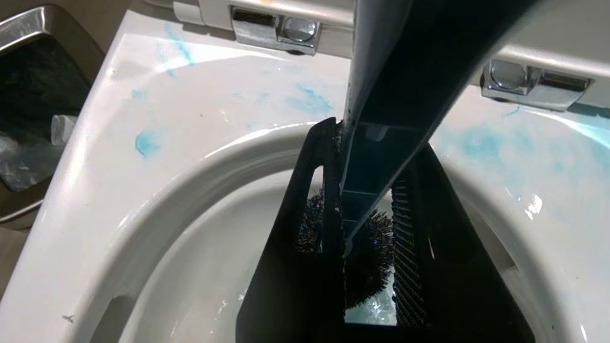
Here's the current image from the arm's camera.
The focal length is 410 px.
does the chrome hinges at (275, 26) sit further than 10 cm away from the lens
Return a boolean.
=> true
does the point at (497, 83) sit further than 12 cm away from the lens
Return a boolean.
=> true
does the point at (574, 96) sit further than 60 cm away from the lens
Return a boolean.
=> false
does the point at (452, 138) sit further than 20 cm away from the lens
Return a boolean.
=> true
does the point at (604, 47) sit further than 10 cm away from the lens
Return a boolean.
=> true
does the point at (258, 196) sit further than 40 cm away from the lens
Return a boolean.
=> false
